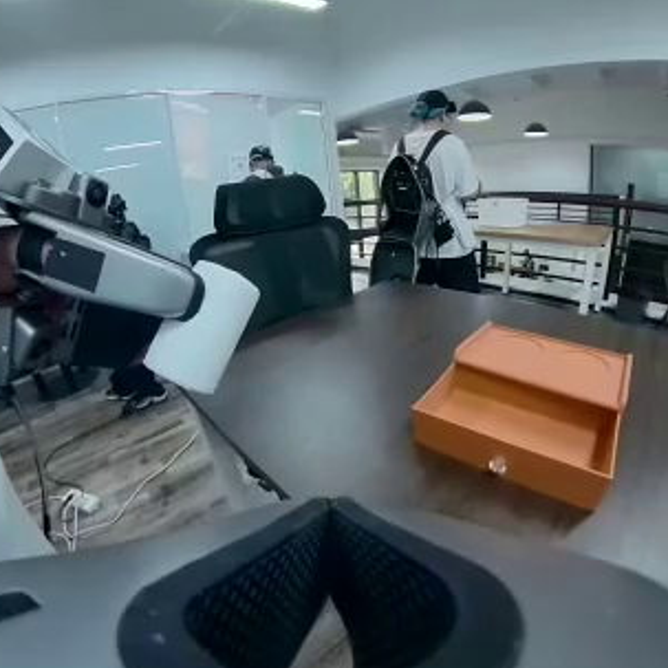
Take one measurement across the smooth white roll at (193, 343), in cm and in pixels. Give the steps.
Actual size: about 6.4 cm
Endpoints: (173, 385), (231, 270)
Size in pixels = sqrt((231 - 173)^2 + (385 - 270)^2) = 129 px
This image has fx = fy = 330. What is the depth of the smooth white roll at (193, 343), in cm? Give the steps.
Distance from the camera = focal length * actual size / size in pixels = 330 * 6.4 / 129 = 16.4 cm
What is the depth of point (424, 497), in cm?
36.4
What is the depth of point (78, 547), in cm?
111.3
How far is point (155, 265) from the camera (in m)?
0.14
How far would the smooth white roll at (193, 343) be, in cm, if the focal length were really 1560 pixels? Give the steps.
Distance from the camera = focal length * actual size / size in pixels = 1560 * 6.4 / 129 = 77.4 cm
